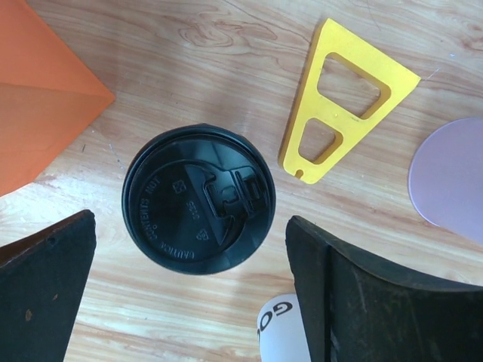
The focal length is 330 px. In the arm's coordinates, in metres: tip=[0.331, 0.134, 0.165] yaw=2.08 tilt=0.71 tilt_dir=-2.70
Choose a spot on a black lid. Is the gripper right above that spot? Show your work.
Black lid: pixel (198, 194)
Going straight down, the gripper lands at: (189, 203)
Gap right in the picture ≈ 0.005 m
Gap up in the picture ≈ 0.005 m
Picture right, in the arm's axes = (cos(yaw), sin(yaw)) = (cos(2.08), sin(2.08)) = (-0.487, 0.873)
Picture up, in the arm's axes = (-sin(yaw), cos(yaw)) = (-0.873, -0.487)
Move = gap right × picture right + gap up × picture up = 0.005 × (-0.487, 0.873) + 0.005 × (-0.873, -0.487) = (-0.007, 0.002) m
Goal = tip + move = (0.331, 0.134) + (-0.007, 0.002) = (0.324, 0.136) m
Distance to move = √((-0.007)² + 0.002²) = 0.007 m
Lined up (within 0.02 m)? 0.007 < 0.02, so yes
